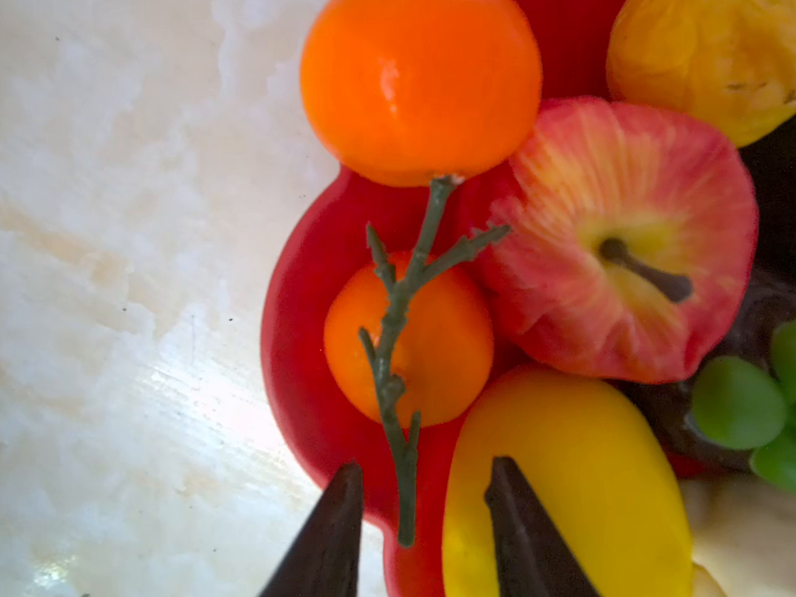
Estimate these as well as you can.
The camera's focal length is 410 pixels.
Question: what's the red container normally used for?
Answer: holding or serving fruit

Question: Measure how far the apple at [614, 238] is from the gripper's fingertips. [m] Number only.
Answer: 0.066

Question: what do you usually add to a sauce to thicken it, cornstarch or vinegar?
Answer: cornstarch

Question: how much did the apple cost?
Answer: i can't tell the price of the apple from a photo.

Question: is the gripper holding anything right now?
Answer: it doesn't look like it, the jaws are open on either side of a green stem.

